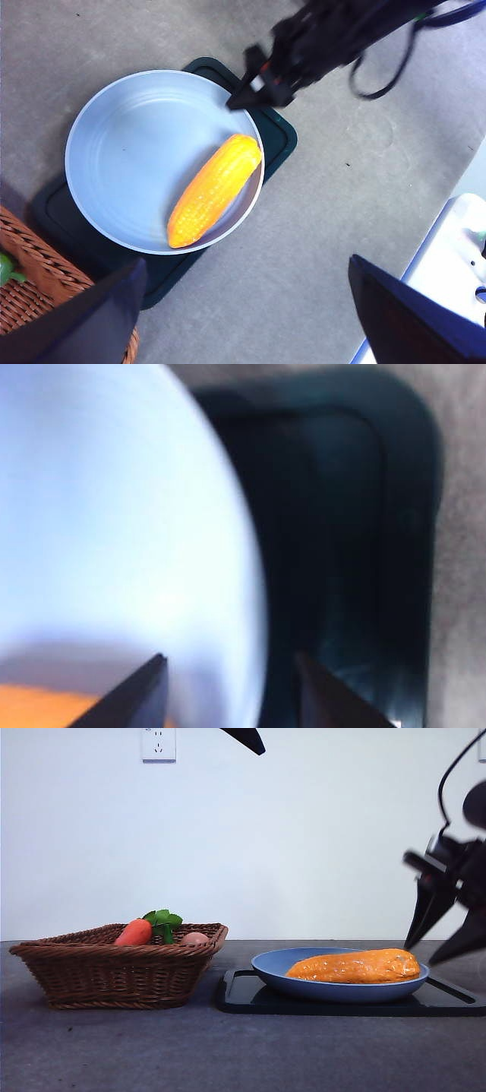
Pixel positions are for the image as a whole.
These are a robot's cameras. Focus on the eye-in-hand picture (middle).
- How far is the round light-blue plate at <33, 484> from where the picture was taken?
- roughly 21 centimeters
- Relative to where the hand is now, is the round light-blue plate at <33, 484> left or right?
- left
